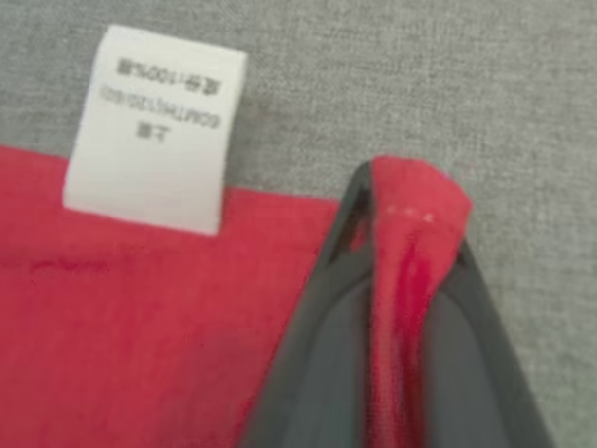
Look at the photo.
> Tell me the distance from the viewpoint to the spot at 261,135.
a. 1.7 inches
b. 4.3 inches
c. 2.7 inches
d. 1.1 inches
b
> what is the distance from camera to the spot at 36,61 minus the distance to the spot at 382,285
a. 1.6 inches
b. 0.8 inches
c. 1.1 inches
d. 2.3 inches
a
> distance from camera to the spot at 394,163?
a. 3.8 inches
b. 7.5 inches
a
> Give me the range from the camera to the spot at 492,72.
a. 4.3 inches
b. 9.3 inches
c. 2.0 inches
a
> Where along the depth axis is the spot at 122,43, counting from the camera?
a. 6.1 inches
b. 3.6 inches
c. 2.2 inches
b
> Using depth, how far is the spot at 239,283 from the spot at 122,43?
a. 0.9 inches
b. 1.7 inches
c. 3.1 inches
b
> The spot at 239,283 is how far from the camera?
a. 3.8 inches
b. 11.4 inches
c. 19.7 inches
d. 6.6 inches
a
